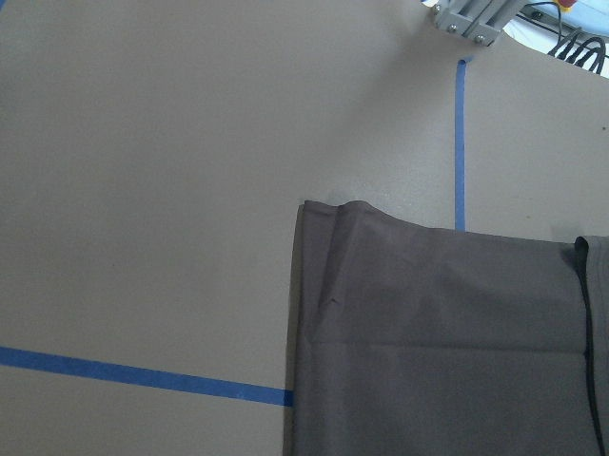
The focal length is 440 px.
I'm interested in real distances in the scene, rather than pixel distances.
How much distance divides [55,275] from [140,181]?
84 millimetres

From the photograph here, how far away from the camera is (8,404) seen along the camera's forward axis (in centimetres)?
25.0

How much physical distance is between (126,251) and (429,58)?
1.116ft

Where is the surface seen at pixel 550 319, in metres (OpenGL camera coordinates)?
(0.210, -0.076, -0.377)

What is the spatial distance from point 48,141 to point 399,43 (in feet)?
1.068

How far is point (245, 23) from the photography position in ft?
1.282

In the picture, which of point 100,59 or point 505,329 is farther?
point 505,329

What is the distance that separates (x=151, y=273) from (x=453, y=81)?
0.339 metres

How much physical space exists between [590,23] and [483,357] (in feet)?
1.968

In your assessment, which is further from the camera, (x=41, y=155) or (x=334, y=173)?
(x=334, y=173)

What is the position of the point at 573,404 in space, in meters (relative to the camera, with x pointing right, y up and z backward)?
(0.216, -0.140, -0.355)

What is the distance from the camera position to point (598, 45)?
599 mm

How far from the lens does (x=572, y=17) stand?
650 mm

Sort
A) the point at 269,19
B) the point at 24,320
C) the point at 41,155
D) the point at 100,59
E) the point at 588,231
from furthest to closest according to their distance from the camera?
the point at 588,231
the point at 269,19
the point at 100,59
the point at 41,155
the point at 24,320

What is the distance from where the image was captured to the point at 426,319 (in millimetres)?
344

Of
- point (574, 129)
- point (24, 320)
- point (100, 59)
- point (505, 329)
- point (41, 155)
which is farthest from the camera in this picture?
point (574, 129)

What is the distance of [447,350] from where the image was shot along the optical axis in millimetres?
340

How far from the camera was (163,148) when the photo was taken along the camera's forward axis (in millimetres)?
330

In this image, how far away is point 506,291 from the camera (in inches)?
14.76

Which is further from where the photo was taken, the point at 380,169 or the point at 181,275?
the point at 380,169

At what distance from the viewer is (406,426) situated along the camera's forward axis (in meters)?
0.311

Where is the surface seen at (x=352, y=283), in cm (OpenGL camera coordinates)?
(3.6, -4.0, -33.5)

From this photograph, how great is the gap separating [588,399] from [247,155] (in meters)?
0.342
